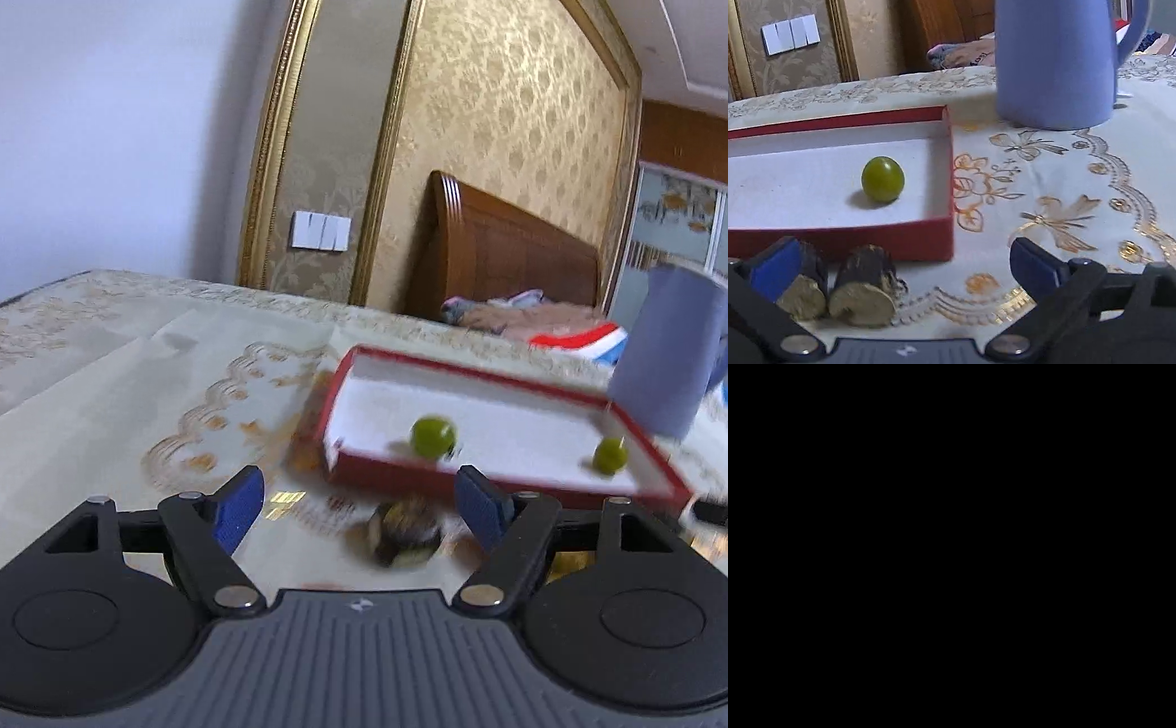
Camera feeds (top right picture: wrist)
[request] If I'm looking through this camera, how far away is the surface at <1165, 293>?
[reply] 79 mm
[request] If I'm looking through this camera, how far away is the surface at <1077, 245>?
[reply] 219 mm
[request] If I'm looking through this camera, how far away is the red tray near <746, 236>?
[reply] 207 mm
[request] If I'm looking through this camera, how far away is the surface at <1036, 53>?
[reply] 351 mm
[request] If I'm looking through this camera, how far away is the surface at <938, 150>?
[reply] 348 mm
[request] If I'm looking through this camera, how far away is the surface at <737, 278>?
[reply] 74 mm
